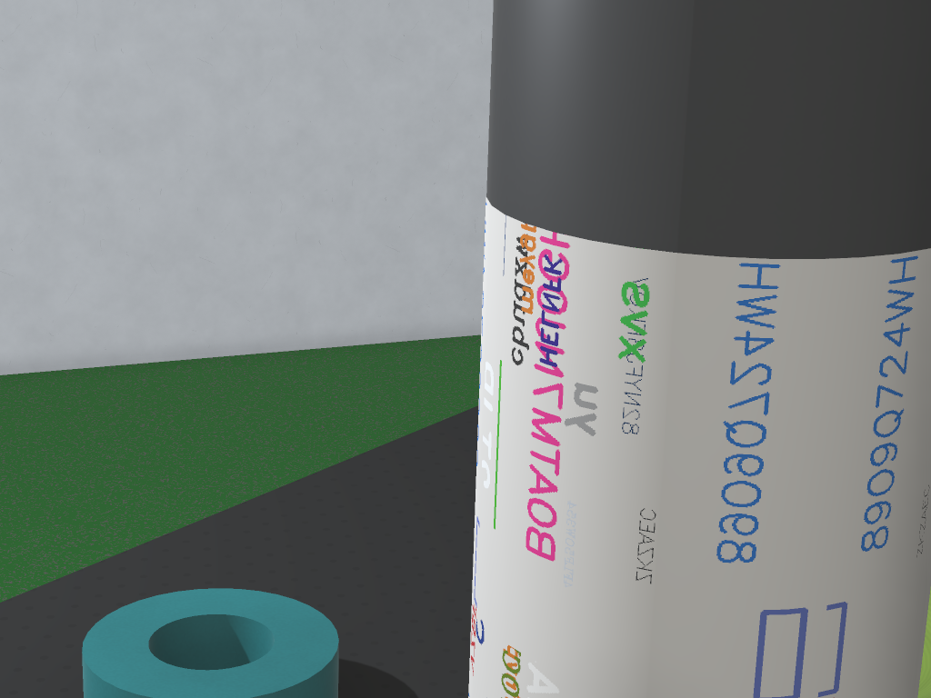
the spot at pixel column 207, row 117 distance to camera:
2859mm
more distant of the spot at pixel column 180, row 304 / the spot at pixel column 558, row 223:
the spot at pixel column 180, row 304
the spot at pixel column 529, row 75 distance from the spot at pixel column 657, row 618:
95mm
depth at the spot at pixel column 642, row 323:
282mm
the spot at pixel column 529, row 75 vs the spot at pixel column 267, row 252 nearer:
the spot at pixel column 529, row 75
3D distance between the spot at pixel column 180, row 304 and the spot at pixel column 267, row 252:
174mm
point-to-point distance the spot at pixel column 558, row 223–the spot at pixel column 207, row 117:
2635mm
